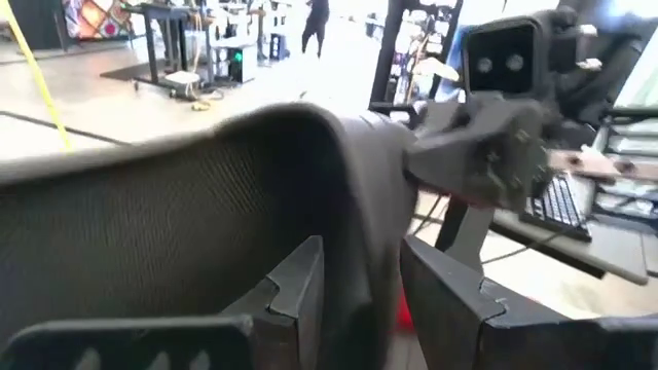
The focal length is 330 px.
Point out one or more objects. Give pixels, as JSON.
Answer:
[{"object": "held slide", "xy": [176, 206]}]

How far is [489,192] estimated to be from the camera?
0.609ft

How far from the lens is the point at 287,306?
61mm

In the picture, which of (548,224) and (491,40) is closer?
(491,40)

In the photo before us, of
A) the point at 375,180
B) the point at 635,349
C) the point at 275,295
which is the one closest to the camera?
the point at 635,349

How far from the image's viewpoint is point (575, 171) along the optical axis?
18.4cm

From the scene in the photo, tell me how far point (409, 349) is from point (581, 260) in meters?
0.59

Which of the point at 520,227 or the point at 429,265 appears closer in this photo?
the point at 429,265

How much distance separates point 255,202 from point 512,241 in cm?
88.8

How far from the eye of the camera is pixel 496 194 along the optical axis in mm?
186

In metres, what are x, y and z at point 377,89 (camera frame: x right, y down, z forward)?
(0.142, -0.303, 1.022)

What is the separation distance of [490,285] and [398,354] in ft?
1.31

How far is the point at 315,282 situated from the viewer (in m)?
0.08

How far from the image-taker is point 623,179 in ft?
0.55

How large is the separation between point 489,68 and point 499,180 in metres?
0.09

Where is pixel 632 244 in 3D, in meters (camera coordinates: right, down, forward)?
(0.753, 0.139, 0.824)

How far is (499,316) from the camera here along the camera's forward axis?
58 millimetres

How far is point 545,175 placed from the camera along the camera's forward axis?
195 mm
